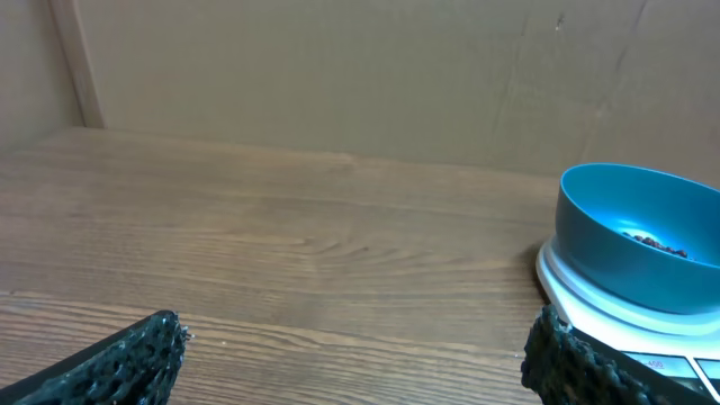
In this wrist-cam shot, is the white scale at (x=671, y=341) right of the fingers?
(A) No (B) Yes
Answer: B
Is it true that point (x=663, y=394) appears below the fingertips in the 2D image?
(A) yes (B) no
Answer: A
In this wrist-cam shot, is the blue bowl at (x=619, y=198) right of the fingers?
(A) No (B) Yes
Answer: B
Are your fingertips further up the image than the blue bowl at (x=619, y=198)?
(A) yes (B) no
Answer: B
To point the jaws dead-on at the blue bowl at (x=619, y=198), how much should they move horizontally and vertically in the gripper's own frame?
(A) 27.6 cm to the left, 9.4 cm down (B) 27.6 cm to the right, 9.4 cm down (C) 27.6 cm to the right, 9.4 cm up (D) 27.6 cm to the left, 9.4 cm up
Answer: B
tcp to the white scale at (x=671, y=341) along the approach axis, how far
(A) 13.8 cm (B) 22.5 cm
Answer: A
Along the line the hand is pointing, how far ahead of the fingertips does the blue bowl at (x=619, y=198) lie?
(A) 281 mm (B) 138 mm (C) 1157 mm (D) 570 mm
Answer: A
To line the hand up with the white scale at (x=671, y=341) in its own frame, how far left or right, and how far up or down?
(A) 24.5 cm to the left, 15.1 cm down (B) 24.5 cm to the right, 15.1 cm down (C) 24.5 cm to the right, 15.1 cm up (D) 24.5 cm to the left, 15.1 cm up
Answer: B
